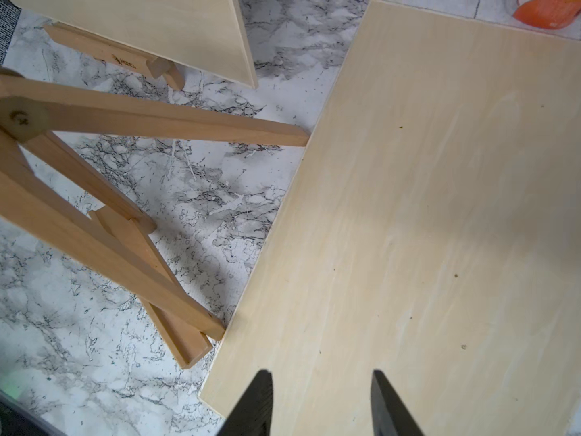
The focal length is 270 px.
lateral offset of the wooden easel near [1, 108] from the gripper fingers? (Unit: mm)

left: 150 mm

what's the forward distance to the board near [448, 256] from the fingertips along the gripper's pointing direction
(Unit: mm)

159 mm

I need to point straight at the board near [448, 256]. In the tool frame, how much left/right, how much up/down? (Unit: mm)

right: 118 mm, down: 43 mm

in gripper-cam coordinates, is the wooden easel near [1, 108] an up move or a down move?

up

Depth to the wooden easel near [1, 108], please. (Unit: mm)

126 mm

